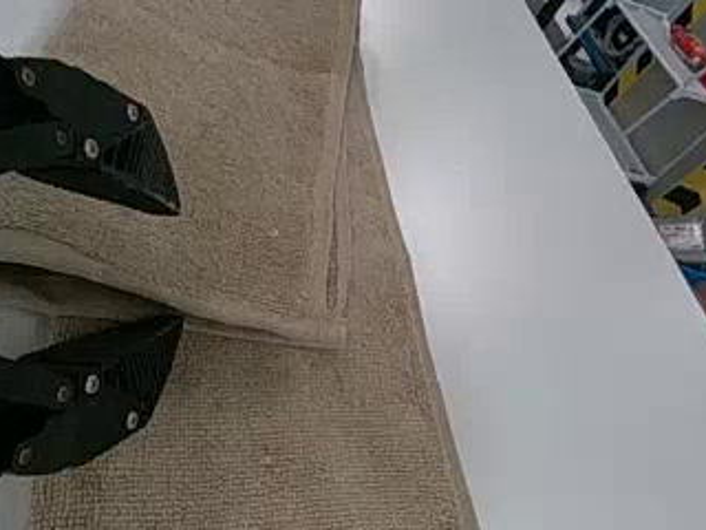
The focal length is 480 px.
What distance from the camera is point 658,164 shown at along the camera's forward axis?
2.039 m

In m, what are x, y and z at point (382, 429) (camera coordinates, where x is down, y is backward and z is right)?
(0.075, -0.219, 0.013)

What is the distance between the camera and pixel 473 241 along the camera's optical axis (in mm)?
313

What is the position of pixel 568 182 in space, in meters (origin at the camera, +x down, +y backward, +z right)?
(-0.067, -0.391, 0.175)

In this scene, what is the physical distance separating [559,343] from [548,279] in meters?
0.047

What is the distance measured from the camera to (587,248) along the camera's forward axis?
0.353 m

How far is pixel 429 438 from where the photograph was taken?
22.3 centimetres

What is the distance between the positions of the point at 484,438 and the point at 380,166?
173 mm

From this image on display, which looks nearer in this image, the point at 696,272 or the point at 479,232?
the point at 479,232

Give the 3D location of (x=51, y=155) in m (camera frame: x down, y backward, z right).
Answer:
(-0.029, -0.127, -0.081)

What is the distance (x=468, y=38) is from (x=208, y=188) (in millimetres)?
340

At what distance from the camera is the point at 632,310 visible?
1.094 feet

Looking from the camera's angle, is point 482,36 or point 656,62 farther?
point 656,62

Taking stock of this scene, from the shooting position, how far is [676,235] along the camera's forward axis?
71.54 inches

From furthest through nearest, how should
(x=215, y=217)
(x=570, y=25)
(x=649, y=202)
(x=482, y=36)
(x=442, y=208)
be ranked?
1. (x=570, y=25)
2. (x=649, y=202)
3. (x=482, y=36)
4. (x=442, y=208)
5. (x=215, y=217)

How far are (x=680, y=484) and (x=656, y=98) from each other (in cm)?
231.4

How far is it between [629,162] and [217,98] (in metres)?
2.205

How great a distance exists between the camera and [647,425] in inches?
11.16

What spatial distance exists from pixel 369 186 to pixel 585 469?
0.649ft

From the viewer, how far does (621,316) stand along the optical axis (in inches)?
12.83

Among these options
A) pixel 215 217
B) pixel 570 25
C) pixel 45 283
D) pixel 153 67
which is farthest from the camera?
pixel 570 25

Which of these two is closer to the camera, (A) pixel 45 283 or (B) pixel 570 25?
(A) pixel 45 283

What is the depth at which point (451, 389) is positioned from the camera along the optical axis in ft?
0.813
